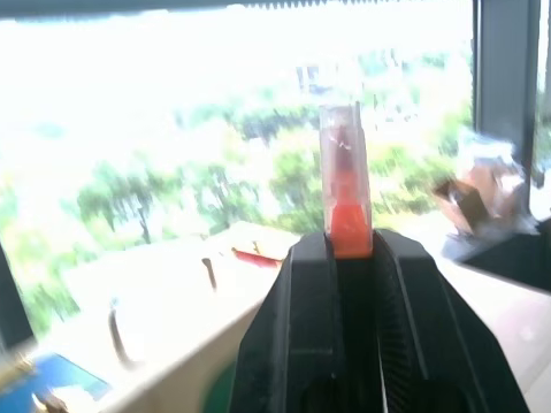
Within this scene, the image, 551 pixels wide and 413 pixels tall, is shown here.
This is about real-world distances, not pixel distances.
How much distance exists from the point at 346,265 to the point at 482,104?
3.721 ft

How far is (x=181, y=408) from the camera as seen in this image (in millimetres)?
287

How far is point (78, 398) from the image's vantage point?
0.26 m

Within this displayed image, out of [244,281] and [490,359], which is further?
[244,281]

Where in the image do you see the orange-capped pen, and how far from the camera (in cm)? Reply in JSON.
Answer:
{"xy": [344, 190], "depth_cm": 9.4}

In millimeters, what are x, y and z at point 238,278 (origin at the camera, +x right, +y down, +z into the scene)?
(-29, 57, 362)

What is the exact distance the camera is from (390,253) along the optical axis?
8.1 centimetres

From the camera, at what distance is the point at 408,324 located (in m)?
0.07

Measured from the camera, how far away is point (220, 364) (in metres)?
0.31

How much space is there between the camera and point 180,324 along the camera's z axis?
0.32 metres

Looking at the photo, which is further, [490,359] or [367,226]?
[367,226]

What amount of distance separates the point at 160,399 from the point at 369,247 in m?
0.23

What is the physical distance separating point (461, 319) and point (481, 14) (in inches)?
45.10

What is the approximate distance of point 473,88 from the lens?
3.547 ft

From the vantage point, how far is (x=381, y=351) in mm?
84

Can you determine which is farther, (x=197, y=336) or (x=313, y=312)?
(x=197, y=336)

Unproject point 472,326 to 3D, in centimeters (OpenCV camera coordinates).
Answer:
(2.9, 1.8, 6.6)

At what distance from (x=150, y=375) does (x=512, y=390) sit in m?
0.25
